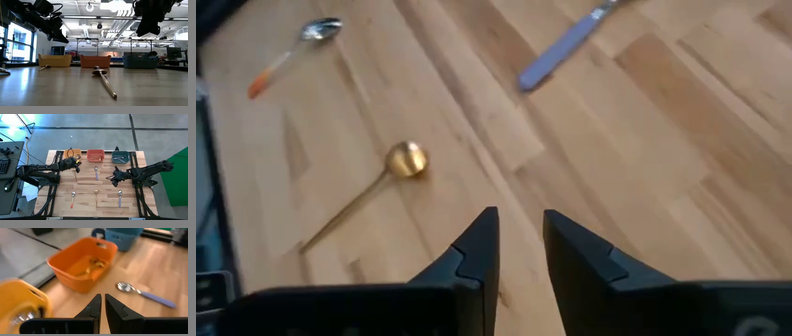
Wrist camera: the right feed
Query: After going 10 cm forward, am I still short of the gold spoon at pixel x=405, y=160?
Result: yes
Query: What's the lateral misalignment of the gold spoon at pixel x=405, y=160 relative to the jaws?
Result: left: 10.2 cm
